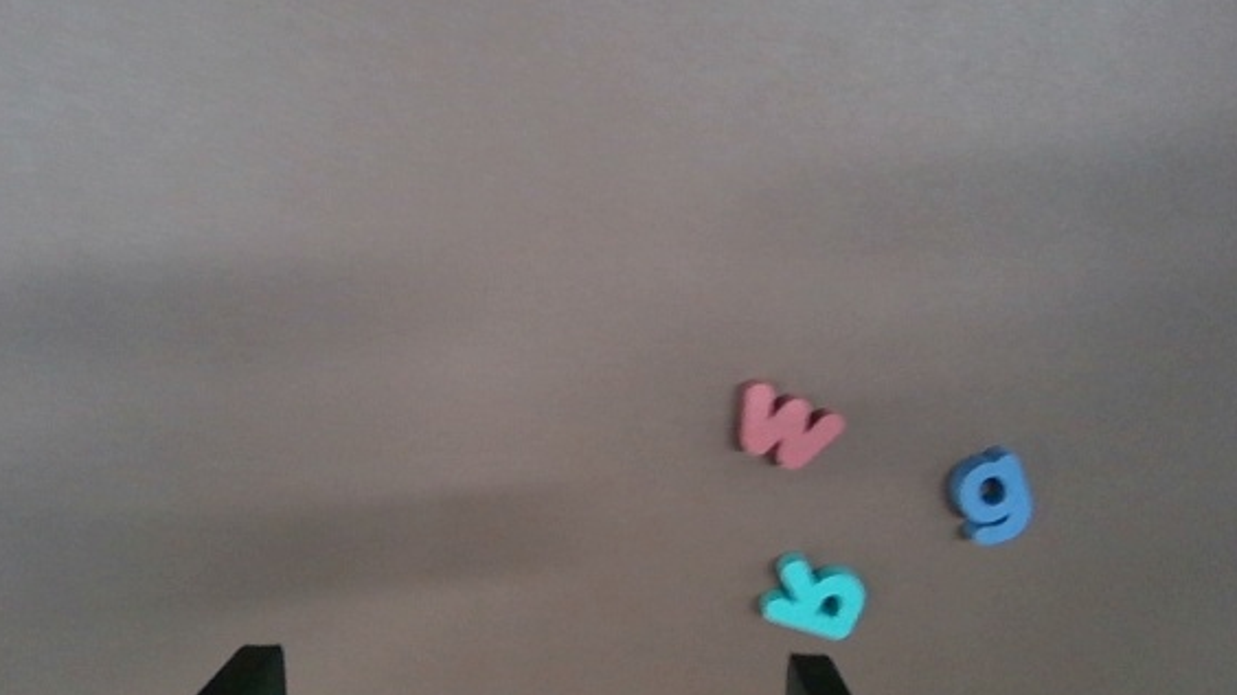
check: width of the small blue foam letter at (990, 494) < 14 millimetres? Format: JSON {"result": false}
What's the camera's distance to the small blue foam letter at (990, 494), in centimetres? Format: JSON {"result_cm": 31.1}
